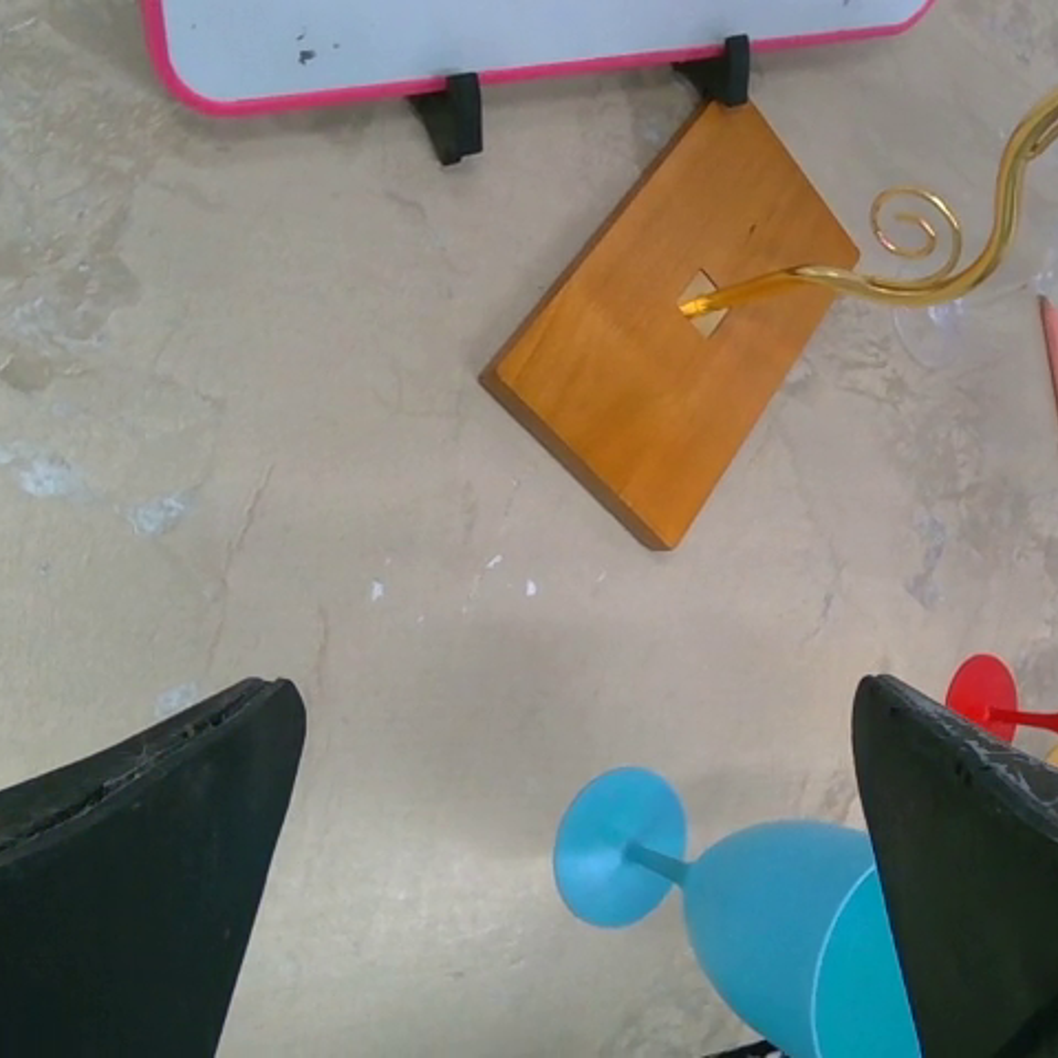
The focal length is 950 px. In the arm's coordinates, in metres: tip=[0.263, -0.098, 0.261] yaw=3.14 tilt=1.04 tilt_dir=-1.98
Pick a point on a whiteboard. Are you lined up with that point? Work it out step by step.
Whiteboard: pixel (254, 56)
Going straight down, the gripper lands at: (226, 648)
Gap right in the image ≈ -0.008 m (measured parallel to the ground, though from here the point appears right of the landing spot)
Gap up in the image ≈ 0.206 m
Image right, in the arm's axes = (cos(yaw), sin(yaw)) = (cos(3.14), sin(3.14)) = (-1.000, 0.002)
Image up, in the arm's axes = (-sin(yaw), cos(yaw)) = (-0.002, -1.000)
Move = gap right · image right + gap up · image up = -0.008 · (-1.000, 0.002) + 0.206 · (-0.002, -1.000) = (0.008, -0.206) m
New position = tip + move = (0.263, -0.098) + (0.008, -0.206) = (0.271, -0.304) m
Distance to move = √(0.008² + (-0.206)²) = 0.206 m
Lined up (within 0.02 m)? 0.206 ≥ 0.02, so no
